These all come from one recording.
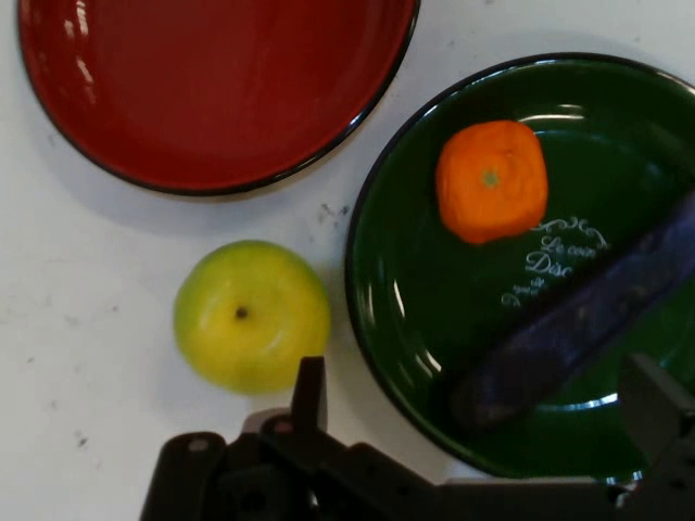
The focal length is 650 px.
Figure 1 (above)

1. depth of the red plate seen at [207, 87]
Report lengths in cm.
40.7
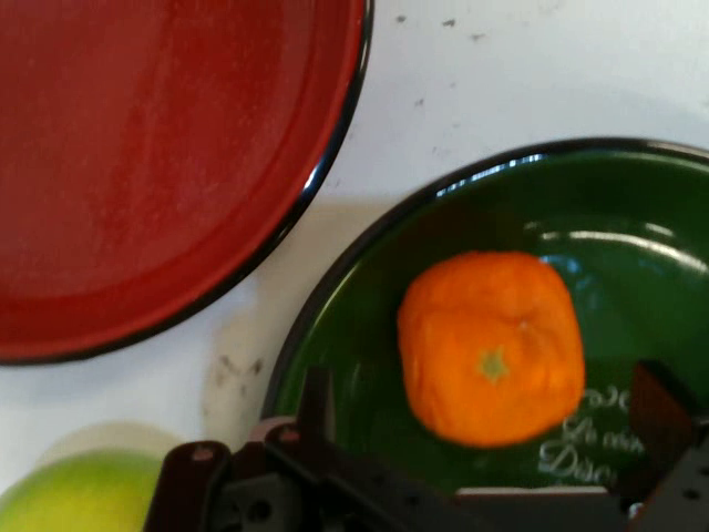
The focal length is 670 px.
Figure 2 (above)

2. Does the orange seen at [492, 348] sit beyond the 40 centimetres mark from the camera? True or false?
False
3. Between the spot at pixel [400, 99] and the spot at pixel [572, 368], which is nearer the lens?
spot at pixel [572, 368]
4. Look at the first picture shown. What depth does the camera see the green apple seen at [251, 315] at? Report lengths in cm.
32.5
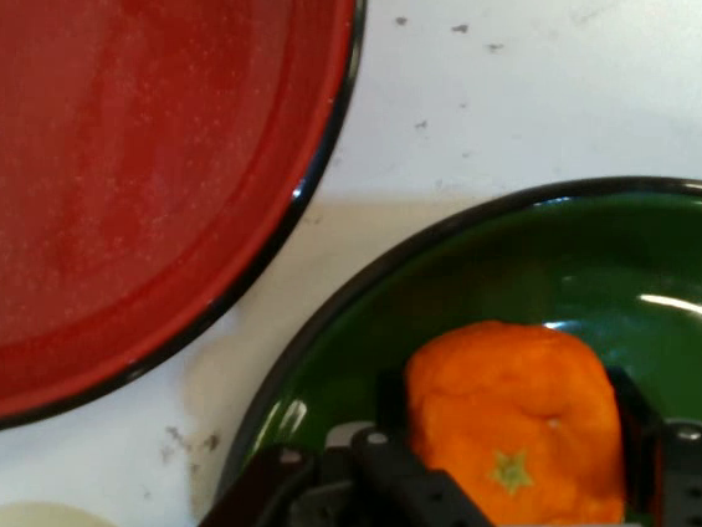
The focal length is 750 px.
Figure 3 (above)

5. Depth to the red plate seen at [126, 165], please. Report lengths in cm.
23.1
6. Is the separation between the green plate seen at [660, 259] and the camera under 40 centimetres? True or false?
True
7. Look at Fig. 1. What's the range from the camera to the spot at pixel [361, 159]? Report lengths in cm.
39.3
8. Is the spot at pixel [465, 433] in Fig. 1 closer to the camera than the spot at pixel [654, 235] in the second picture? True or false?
False
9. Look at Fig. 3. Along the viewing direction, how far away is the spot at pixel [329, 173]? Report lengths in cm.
23.2
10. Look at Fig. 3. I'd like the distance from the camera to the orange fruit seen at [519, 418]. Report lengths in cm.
17.4
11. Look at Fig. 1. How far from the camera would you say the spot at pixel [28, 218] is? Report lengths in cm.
42.3
